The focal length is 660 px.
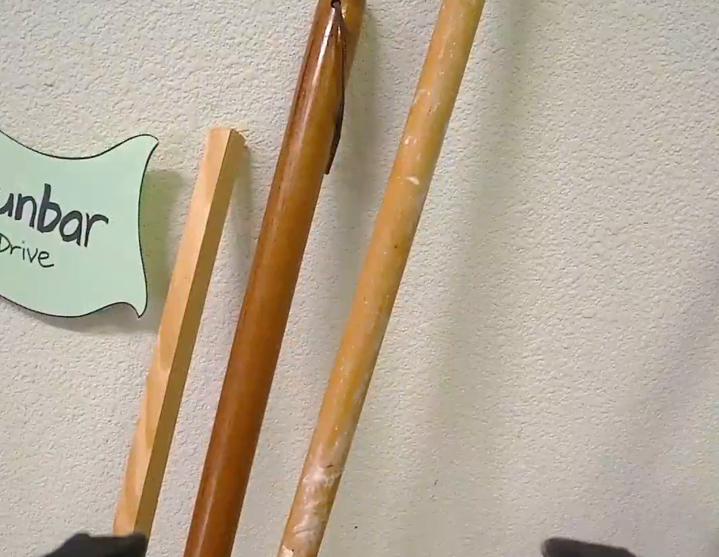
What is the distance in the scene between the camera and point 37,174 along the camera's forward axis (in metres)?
0.487

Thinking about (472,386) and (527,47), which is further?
(472,386)

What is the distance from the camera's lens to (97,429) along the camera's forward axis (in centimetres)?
55.4

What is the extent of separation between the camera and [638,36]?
1.513 ft

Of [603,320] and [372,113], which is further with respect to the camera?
[603,320]

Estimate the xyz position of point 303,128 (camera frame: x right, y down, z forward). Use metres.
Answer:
(-0.034, -0.094, 0.416)

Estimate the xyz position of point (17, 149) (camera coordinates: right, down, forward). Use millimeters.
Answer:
(-255, -101, 485)

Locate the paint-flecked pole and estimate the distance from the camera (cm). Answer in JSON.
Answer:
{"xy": [422, 174], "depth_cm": 38.3}

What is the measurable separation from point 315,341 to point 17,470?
12.25 inches

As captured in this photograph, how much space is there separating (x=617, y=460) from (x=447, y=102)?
355 mm

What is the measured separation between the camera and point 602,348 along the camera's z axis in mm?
526

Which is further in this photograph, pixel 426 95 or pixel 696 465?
pixel 696 465

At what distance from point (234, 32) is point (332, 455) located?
29.6cm

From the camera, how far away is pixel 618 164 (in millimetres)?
486

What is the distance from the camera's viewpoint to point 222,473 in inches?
16.08

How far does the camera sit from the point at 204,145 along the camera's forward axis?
1.596 feet

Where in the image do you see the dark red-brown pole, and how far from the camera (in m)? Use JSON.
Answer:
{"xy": [258, 317], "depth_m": 0.416}

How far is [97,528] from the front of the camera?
1.924ft

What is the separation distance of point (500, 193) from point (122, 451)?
386mm
